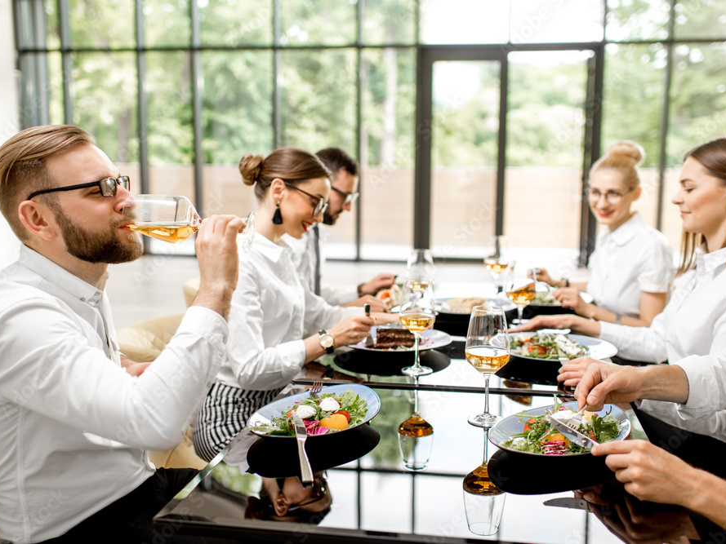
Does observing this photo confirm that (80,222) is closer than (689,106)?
Yes

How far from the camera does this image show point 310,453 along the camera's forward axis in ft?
4.20

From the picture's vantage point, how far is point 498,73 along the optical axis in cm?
780

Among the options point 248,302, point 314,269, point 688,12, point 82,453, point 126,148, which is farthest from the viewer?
point 126,148

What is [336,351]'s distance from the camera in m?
2.05

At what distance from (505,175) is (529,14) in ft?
6.22

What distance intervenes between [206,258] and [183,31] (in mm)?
7735

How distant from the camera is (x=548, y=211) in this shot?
27.3ft

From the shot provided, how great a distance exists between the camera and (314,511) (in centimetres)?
106

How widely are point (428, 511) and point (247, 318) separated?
1.03 meters

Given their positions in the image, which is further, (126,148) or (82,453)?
(126,148)

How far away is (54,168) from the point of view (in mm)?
1346

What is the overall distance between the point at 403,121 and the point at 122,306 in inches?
160

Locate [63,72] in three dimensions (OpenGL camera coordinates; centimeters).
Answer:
(-396, 264, -857)

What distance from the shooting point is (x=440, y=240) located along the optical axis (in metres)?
8.44

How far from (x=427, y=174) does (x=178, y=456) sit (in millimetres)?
6495

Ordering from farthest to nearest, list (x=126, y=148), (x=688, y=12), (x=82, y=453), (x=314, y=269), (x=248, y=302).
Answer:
(x=126, y=148), (x=688, y=12), (x=314, y=269), (x=248, y=302), (x=82, y=453)

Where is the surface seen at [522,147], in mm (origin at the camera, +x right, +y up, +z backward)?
(1976, 1551, -8090)

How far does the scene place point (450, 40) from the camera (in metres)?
7.83

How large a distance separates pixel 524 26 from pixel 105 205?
730cm

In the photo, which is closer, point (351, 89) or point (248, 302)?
point (248, 302)

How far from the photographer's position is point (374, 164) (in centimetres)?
837

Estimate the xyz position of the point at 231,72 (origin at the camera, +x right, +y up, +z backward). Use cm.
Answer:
(-167, 253, -825)
